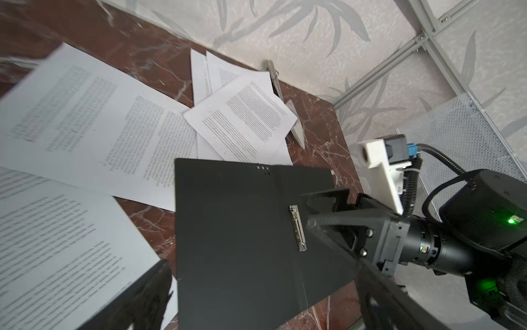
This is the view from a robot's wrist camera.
### Would packing the metal clip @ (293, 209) away shrink the tally of items left of the gripper in the camera's view?
a) yes
b) no
b)

### Which sideways error, left or right from the camera's view, does the gripper have when the metal clip is the reference?
a) right
b) left
b)

